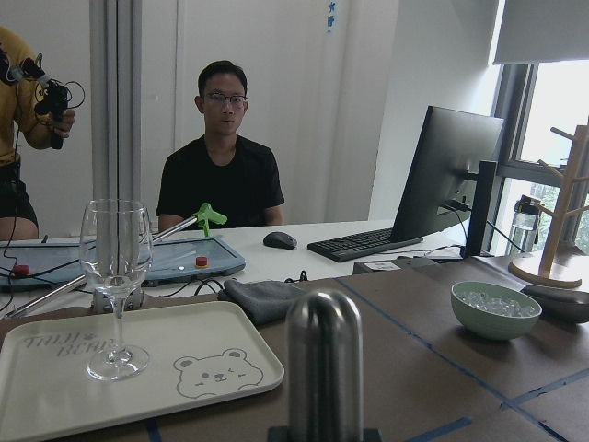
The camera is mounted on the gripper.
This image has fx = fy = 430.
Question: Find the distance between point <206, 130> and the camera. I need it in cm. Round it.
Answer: It's about 166 cm away.

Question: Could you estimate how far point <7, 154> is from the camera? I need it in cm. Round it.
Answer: That's 152 cm.

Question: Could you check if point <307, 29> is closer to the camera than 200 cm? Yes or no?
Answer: no

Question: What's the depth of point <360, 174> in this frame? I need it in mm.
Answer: 2510 mm from the camera.

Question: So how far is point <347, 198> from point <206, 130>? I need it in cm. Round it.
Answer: It comes to 118 cm.

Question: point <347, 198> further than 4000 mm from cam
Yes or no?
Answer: no

